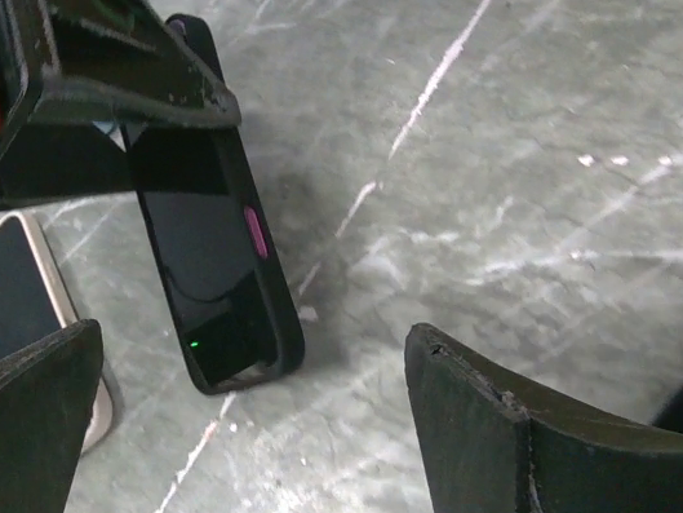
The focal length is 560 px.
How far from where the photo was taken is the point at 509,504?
0.284ft

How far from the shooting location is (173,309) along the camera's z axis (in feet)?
0.772

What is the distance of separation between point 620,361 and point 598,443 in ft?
0.467

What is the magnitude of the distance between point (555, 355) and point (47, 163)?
21.6cm

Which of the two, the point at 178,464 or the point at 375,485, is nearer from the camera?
the point at 375,485

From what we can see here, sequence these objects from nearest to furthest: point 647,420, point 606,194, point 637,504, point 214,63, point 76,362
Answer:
point 637,504
point 76,362
point 647,420
point 606,194
point 214,63

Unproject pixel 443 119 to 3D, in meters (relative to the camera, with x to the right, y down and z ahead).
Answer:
(0.041, -0.057, 0.240)

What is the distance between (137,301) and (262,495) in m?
0.116

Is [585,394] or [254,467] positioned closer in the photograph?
[585,394]

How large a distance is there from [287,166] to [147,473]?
159 mm

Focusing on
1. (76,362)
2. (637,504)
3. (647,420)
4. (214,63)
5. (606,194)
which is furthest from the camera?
(214,63)

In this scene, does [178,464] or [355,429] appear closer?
[355,429]

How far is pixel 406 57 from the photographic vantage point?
253 mm

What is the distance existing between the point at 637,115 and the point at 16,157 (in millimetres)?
241

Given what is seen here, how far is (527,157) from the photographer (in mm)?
224

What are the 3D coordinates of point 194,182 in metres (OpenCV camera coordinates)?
(-0.059, -0.029, 0.219)

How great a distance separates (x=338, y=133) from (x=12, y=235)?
0.203 metres

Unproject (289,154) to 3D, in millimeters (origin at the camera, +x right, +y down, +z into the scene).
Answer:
(-25, -48, 264)

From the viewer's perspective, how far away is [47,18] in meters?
0.140

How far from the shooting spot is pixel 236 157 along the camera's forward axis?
0.211m

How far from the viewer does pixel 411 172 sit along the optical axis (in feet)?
0.787

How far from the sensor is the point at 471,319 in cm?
21.7

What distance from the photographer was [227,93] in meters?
0.204
